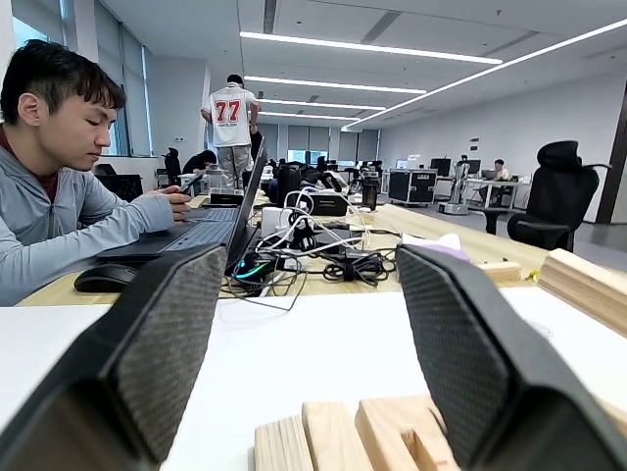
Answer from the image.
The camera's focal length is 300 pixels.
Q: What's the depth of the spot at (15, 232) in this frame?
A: About 59.0 cm.
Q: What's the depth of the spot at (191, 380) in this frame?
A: About 7.7 cm.
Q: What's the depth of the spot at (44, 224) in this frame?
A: About 65.1 cm.
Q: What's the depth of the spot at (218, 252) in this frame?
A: About 9.5 cm.
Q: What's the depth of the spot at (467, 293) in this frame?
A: About 6.1 cm.
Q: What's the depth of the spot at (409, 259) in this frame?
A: About 8.5 cm.
